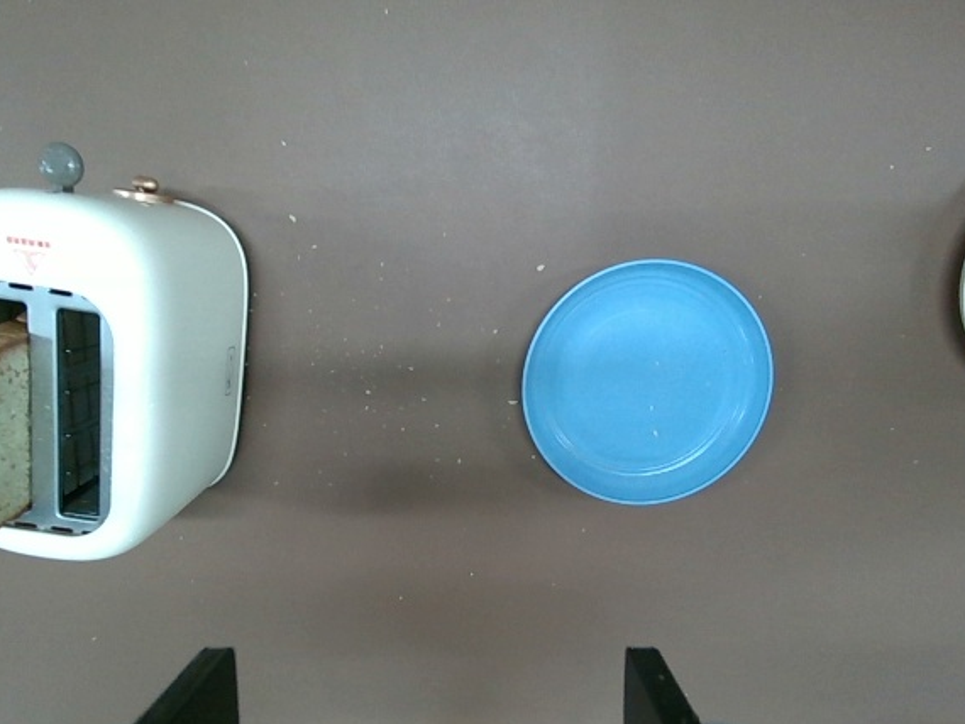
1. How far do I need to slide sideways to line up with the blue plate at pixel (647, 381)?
5.9 inches to the right
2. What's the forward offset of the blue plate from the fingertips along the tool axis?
14.8 inches
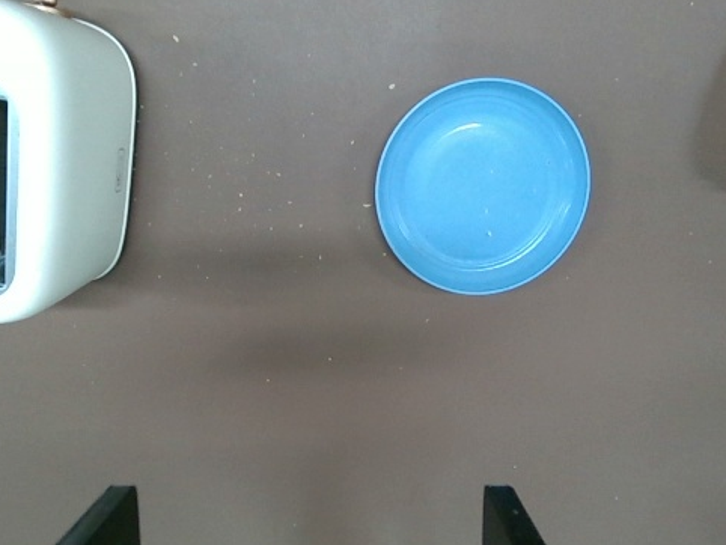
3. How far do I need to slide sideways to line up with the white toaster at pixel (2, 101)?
9.3 inches to the left
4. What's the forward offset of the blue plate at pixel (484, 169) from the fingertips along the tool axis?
15.6 inches
